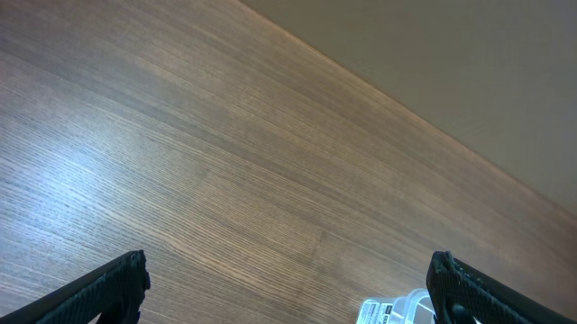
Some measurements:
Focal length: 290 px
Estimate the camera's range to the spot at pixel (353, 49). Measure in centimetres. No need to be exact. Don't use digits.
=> forty-seven centimetres
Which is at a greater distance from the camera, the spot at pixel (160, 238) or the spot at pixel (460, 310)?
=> the spot at pixel (160, 238)
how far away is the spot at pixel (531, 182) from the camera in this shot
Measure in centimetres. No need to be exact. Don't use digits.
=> fifty-seven centimetres
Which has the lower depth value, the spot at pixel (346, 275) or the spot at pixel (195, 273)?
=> the spot at pixel (195, 273)
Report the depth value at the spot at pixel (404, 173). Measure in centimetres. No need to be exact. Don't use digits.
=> forty-seven centimetres
